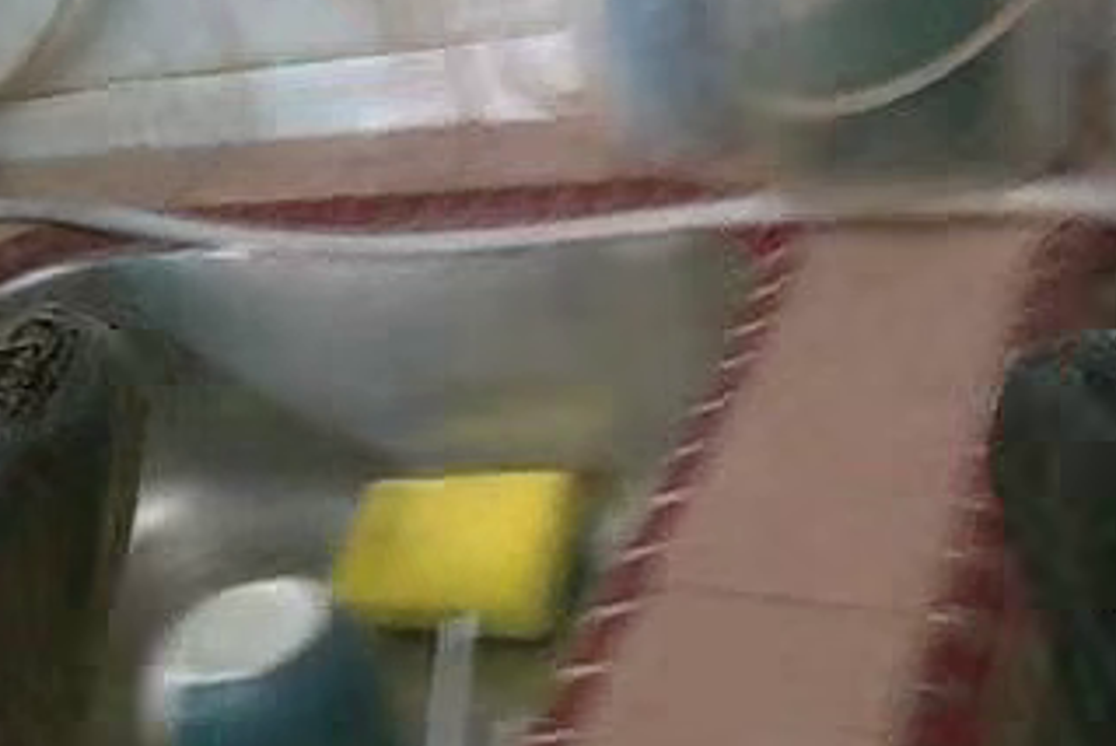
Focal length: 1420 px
The sponge appears at a camera distance of 571 mm.
Along its longest axis, the sponge measures 98 mm.
